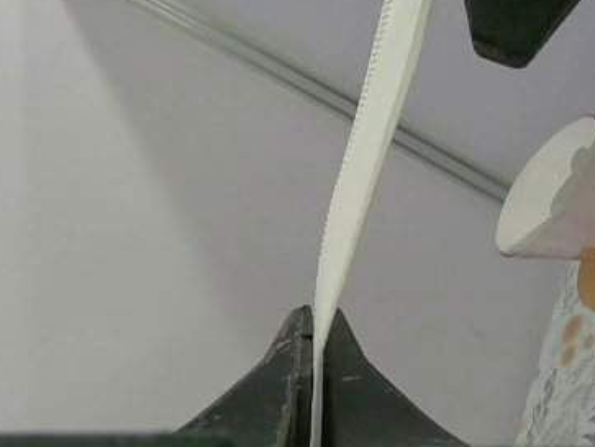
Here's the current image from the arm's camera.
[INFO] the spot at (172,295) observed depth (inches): 29.9
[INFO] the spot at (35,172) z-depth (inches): 31.0
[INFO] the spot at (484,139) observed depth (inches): 34.6
